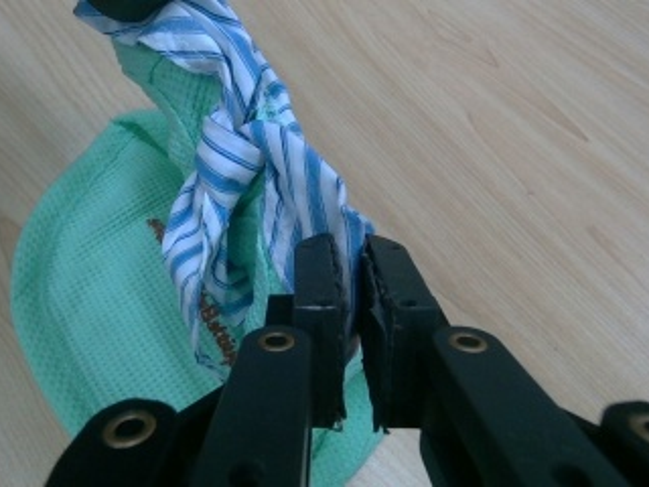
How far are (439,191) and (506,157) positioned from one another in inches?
1.96

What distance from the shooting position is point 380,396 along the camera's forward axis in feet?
0.26

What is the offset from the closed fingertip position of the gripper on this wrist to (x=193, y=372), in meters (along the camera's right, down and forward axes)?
(-0.054, 0.040, 0.051)

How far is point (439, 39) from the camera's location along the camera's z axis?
0.28 m

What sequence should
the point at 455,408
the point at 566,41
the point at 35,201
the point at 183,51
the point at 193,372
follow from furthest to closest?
the point at 566,41 > the point at 35,201 > the point at 193,372 > the point at 183,51 > the point at 455,408

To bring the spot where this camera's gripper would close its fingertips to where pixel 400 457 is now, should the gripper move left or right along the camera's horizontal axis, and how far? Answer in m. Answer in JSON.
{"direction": "right", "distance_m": 0.024}

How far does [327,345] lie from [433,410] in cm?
2.0

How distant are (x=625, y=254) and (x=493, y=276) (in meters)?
0.08

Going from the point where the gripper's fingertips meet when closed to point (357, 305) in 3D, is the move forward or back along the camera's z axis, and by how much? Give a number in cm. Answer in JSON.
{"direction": "back", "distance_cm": 1.9}

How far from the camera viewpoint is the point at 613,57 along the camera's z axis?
0.990 ft

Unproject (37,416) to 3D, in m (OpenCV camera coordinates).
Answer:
(-0.103, 0.062, 0.153)

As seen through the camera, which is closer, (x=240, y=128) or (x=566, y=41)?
(x=240, y=128)

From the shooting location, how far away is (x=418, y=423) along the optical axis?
7.8 cm

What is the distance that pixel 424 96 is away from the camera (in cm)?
25.7

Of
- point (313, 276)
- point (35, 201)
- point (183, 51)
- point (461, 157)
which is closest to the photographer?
point (313, 276)

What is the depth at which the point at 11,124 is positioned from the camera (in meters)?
0.20

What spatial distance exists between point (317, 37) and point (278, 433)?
257mm

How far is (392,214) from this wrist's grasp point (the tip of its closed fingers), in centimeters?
11.0

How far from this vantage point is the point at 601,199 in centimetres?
24.4

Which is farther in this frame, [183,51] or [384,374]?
[183,51]

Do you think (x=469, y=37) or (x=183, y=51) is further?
(x=469, y=37)

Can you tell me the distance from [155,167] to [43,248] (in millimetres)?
58

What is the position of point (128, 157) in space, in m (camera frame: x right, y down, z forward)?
(-0.091, -0.040, 0.200)

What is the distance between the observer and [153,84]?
0.390 feet

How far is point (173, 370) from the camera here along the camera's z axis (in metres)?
0.16

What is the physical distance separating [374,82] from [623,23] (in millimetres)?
208

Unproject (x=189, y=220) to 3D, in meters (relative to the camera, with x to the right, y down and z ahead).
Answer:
(-0.033, -0.006, 0.106)
